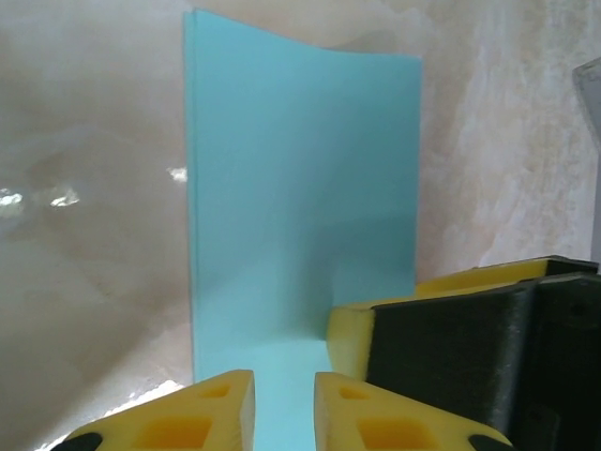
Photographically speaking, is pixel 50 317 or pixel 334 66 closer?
pixel 50 317

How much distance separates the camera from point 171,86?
0.100m

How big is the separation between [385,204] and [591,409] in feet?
0.331

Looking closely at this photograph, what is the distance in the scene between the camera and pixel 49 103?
0.082 m

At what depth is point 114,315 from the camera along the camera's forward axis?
95mm

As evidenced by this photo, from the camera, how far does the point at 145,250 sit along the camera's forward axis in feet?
0.325

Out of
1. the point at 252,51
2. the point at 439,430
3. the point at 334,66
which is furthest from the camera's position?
the point at 334,66

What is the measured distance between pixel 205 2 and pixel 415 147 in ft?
0.361

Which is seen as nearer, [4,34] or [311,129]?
[4,34]

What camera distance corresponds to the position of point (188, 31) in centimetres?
10.2

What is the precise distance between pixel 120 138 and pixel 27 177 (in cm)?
2.1

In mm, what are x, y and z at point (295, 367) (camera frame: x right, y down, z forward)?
(-2, 48, 142)

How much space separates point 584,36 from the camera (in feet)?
1.193

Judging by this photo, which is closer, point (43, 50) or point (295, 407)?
point (43, 50)

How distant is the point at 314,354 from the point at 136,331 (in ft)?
0.227

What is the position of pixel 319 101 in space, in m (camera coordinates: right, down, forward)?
(0.006, -0.040, 0.138)

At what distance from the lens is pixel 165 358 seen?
10.6 cm

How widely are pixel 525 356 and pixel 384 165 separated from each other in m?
0.092

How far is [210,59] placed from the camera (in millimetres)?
107

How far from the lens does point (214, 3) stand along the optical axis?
107 millimetres

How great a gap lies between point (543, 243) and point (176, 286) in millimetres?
324

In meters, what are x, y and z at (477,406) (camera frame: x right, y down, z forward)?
(0.038, 0.039, 0.090)

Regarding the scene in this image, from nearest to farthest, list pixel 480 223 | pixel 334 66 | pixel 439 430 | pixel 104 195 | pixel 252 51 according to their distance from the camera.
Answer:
pixel 439 430 < pixel 104 195 < pixel 252 51 < pixel 334 66 < pixel 480 223
